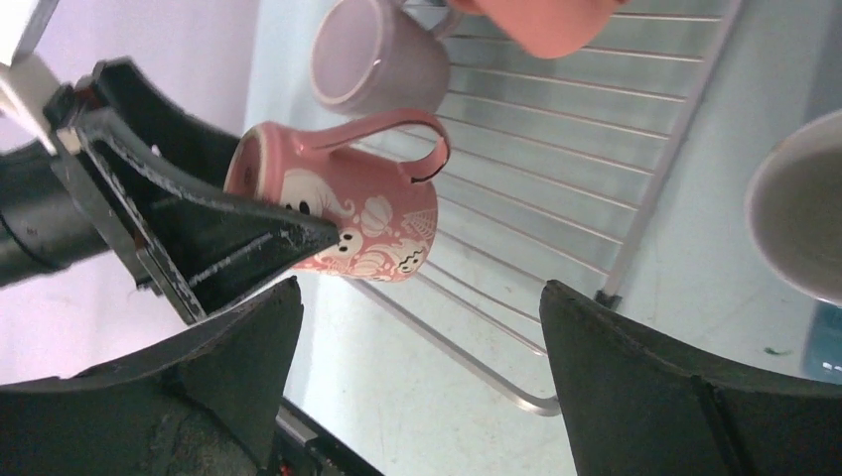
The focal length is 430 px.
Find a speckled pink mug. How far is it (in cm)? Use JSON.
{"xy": [296, 169], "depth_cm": 22.9}
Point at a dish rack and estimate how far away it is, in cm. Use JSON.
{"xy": [568, 126], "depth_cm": 35.1}
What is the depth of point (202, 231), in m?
0.199
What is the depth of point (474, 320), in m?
0.406
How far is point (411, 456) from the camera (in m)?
0.452
